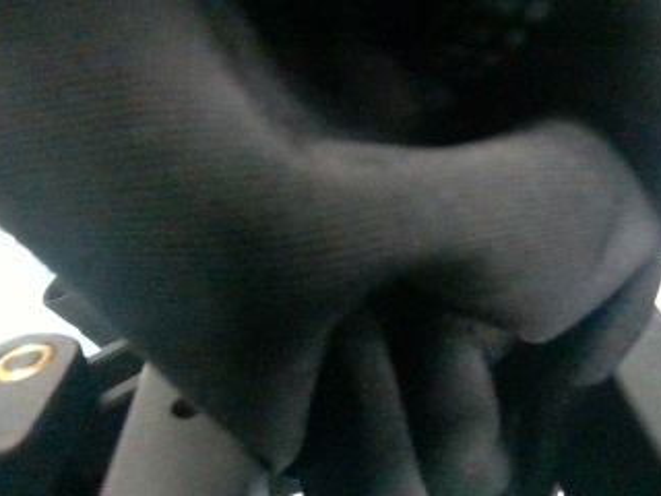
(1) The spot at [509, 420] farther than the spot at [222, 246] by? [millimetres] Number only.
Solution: 21
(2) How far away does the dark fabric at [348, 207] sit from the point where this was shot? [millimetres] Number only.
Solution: 45
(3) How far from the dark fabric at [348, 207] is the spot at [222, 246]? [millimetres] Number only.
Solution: 13
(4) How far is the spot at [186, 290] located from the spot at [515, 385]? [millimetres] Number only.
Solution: 49
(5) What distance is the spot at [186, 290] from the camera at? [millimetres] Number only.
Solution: 46
